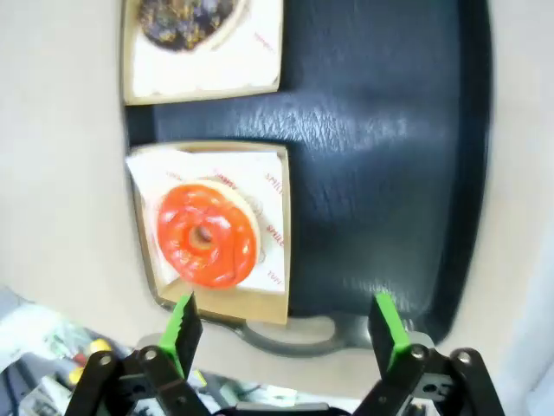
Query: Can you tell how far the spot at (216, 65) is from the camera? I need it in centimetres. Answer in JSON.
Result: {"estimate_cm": 21.7}
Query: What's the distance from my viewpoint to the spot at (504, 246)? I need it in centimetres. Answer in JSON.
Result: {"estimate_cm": 21.7}
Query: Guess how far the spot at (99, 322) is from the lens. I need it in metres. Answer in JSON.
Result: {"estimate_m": 0.390}
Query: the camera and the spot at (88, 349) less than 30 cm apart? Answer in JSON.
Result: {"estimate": false}
